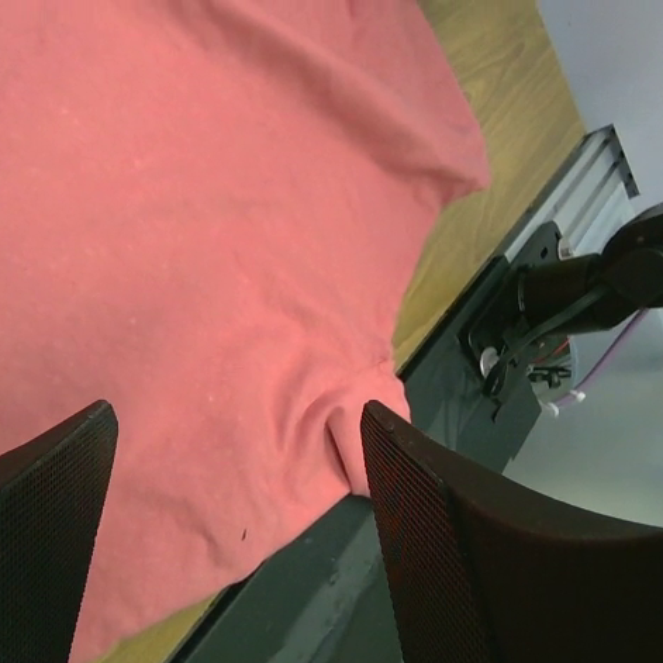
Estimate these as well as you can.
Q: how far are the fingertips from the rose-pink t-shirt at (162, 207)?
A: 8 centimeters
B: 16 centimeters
B: 16 centimeters
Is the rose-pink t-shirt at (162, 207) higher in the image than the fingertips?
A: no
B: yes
B: yes
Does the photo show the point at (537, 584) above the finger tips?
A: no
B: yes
A: no
